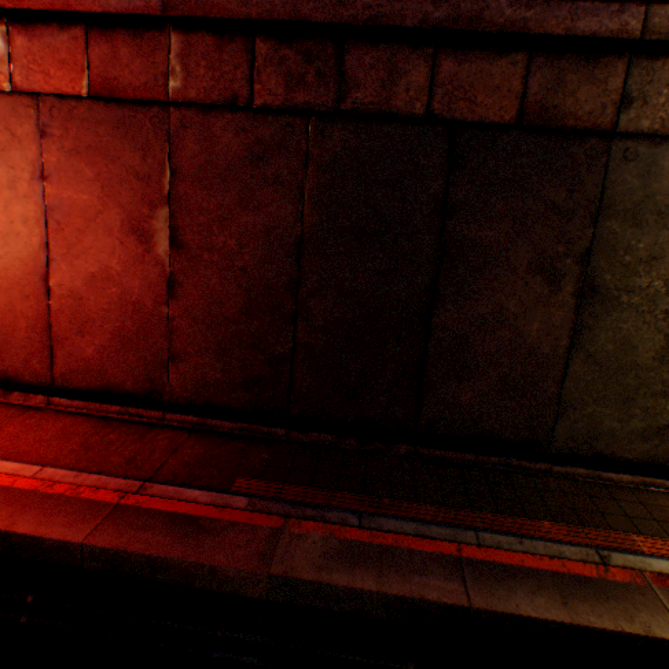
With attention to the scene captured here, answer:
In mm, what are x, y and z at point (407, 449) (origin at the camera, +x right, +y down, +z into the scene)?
(1118, 1742, 6941)

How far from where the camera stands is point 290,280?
21.4 ft

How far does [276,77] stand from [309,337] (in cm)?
371

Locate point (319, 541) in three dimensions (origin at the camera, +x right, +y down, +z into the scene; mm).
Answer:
(-168, 2279, 5134)

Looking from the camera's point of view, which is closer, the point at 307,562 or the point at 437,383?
the point at 307,562

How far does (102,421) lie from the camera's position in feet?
23.7

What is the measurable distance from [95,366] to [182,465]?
8.09 feet

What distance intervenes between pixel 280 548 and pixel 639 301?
18.5 ft

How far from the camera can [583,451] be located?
675 cm

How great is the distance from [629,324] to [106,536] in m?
7.07

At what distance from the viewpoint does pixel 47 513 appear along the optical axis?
522 centimetres

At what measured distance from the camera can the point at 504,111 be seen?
5.50 meters

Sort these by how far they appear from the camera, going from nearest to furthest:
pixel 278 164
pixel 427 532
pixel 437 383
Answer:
1. pixel 427 532
2. pixel 278 164
3. pixel 437 383

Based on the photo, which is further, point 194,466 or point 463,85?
point 194,466

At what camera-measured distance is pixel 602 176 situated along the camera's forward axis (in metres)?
5.61

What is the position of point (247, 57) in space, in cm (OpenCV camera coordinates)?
(-118, -379, 568)

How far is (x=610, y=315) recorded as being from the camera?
613cm

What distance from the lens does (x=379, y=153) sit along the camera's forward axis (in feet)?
19.2

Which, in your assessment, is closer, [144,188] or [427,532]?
[427,532]

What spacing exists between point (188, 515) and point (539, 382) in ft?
16.6

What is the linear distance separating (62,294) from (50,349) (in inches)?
39.4

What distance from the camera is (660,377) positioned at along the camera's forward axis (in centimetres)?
630

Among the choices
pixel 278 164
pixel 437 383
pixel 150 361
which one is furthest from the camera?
pixel 150 361
